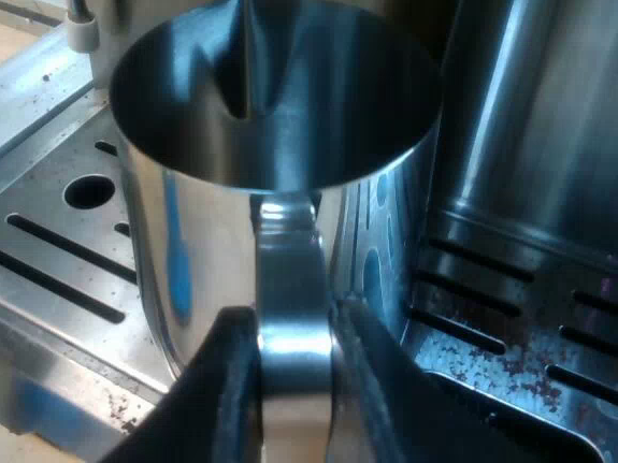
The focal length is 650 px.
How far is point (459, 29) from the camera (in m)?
0.207
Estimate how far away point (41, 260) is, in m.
0.235
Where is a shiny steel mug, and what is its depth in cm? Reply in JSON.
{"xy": [275, 113], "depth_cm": 22.3}
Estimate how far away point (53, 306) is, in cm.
22.0
